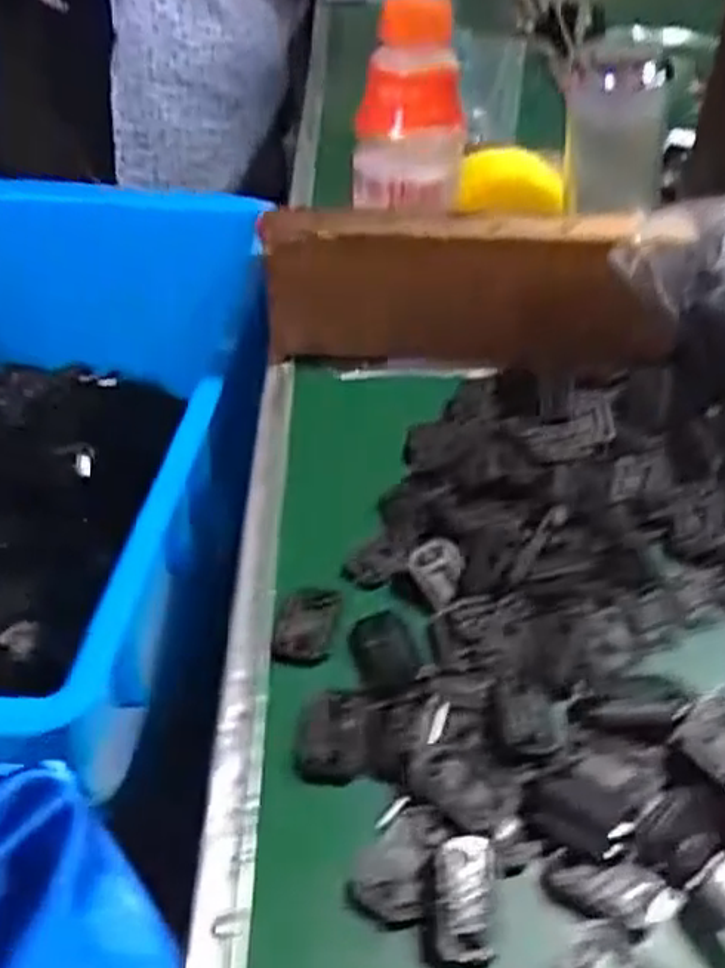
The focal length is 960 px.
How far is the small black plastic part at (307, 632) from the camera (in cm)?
44.1
